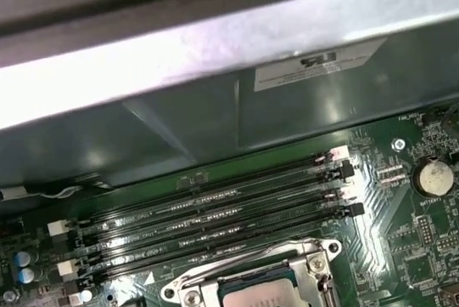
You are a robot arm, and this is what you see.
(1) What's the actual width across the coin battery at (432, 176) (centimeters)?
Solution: 2.3 centimeters wide.
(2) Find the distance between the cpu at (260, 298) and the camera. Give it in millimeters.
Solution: About 179 millimeters.
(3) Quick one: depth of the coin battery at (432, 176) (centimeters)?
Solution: Somewhere near 18.7 centimeters.
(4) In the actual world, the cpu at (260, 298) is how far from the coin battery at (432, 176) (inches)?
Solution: That's roughly 4.6 inches.
